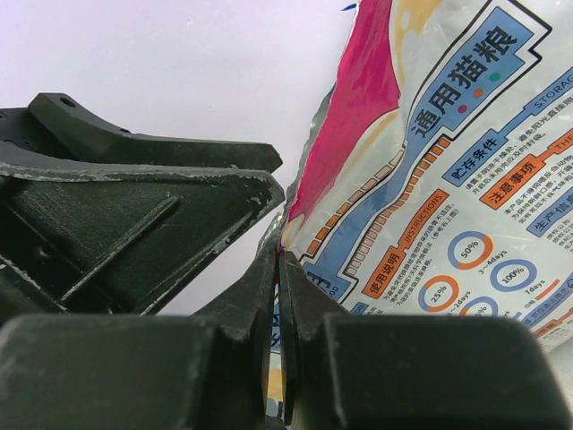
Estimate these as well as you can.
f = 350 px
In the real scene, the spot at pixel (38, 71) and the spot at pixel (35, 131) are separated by 35.3 centimeters, point to point.
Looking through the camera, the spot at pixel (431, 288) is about 19.5 centimeters away.
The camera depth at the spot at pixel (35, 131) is 16.4 centimeters.
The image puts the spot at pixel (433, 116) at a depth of 14.1 centimeters.
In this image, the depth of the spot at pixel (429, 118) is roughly 14.2 centimeters.
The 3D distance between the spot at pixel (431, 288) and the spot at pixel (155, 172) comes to 15.7 centimeters.
